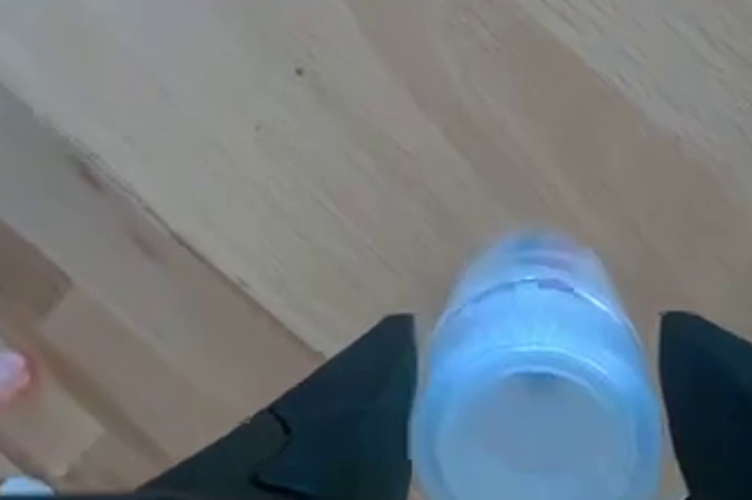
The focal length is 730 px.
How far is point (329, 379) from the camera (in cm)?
8.1
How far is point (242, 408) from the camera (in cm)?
31.8
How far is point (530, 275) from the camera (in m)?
0.106
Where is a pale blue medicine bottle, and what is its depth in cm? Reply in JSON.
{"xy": [532, 420], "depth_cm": 8.7}
